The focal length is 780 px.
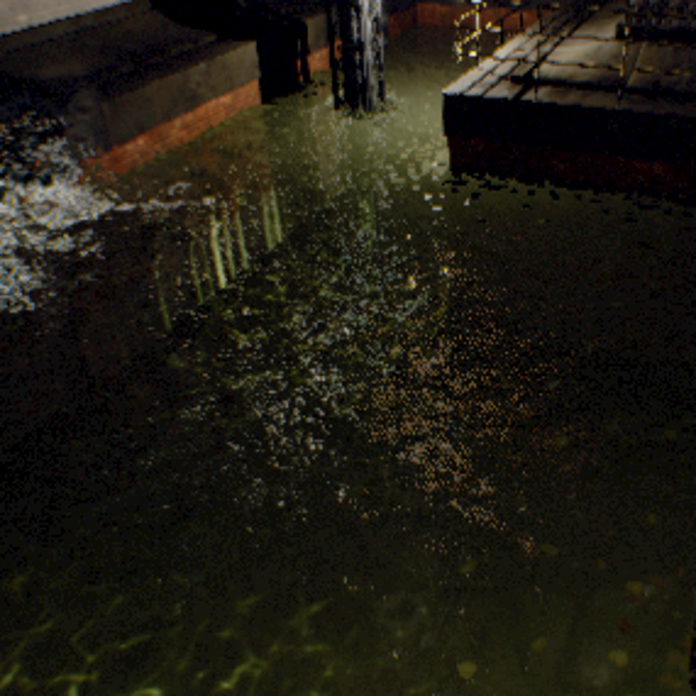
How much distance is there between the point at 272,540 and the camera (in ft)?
39.0

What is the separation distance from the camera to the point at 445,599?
10539 millimetres

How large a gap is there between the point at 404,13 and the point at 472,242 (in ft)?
35.0

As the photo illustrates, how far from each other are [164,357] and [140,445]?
2090 millimetres

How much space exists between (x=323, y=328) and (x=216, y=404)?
3047mm

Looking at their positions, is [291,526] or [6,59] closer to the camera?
[291,526]

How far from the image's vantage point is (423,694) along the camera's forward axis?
9.32m

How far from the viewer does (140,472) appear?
12.8 metres

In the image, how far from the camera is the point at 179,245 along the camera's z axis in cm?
1483

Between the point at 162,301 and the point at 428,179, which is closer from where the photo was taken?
the point at 162,301

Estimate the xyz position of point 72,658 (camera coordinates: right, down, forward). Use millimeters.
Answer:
(-3411, 3932, 10351)

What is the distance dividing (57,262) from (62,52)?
4.09 metres

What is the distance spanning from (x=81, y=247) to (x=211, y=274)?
340cm

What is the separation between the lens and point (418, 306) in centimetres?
1619

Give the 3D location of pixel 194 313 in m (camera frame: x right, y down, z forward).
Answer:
(-2.84, -0.64, 15.50)

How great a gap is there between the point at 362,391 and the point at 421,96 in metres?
12.3

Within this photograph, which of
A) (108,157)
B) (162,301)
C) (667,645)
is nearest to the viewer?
(667,645)

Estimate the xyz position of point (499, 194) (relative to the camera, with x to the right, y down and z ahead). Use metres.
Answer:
(2.54, -2.53, 12.68)

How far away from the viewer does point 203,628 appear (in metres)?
10.6

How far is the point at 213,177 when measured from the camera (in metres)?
15.3

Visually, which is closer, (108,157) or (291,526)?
(291,526)

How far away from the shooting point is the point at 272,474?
13002mm

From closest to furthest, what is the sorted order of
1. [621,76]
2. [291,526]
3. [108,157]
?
[621,76] → [291,526] → [108,157]
